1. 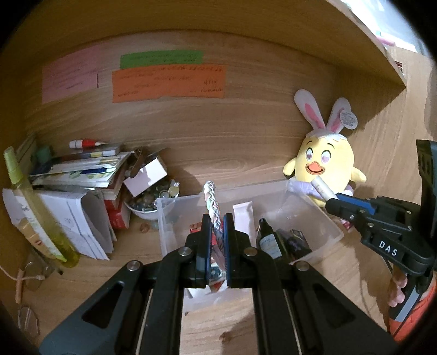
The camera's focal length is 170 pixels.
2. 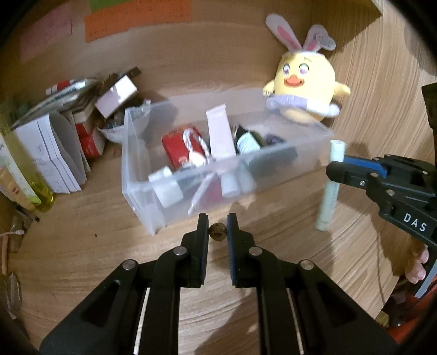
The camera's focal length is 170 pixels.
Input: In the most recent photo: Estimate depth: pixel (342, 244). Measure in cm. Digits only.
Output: 15.3
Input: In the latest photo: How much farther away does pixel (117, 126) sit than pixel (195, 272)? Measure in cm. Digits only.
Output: 15.4
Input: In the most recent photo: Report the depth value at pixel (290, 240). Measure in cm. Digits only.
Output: 16.5
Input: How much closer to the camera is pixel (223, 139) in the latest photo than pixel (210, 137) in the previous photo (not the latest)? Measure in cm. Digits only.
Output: 11.5
